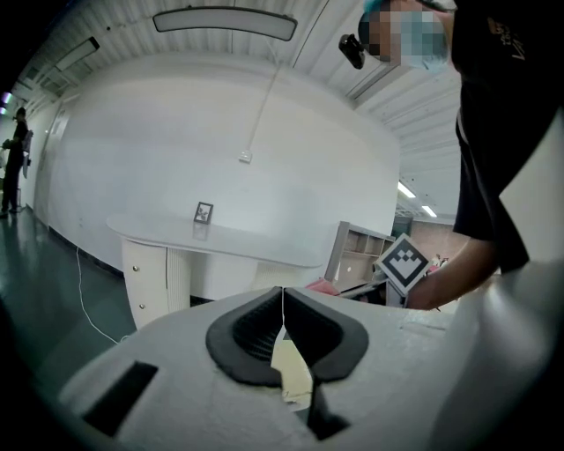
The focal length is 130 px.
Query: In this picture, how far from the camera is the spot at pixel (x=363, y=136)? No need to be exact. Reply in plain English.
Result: Looking through the camera, the spot at pixel (x=363, y=136) is about 125 centimeters away.
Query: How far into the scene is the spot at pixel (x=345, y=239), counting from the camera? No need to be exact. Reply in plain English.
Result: In camera coordinates, the spot at pixel (x=345, y=239) has a depth of 114 centimeters.
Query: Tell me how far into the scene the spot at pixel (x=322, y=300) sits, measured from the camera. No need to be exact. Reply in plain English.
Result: The camera is separated from the spot at pixel (x=322, y=300) by 8 centimeters.
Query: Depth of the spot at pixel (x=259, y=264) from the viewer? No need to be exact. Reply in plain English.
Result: Measured from the camera, the spot at pixel (x=259, y=264) is 70 centimeters away.
